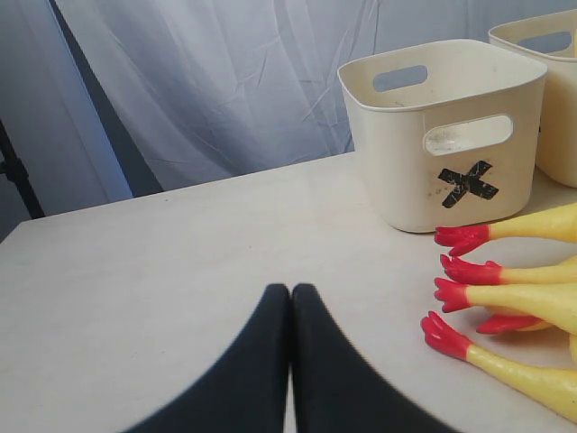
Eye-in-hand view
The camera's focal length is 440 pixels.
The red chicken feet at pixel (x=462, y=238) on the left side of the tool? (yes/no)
no
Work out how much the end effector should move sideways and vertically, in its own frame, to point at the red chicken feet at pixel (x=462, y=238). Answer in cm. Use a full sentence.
The alignment correction needed for the red chicken feet at pixel (x=462, y=238) in the gripper frame is 13.0 cm to the right and 7.5 cm down.
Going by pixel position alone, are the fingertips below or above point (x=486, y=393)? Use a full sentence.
In the picture, the fingertips are above point (x=486, y=393).
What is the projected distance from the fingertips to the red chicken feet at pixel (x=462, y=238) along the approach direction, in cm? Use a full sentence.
The red chicken feet at pixel (x=462, y=238) lies ahead of the gripper tips, along the gripper axis, by 20.1 cm.
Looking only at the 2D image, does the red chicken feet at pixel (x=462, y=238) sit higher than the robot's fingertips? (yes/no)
Yes.
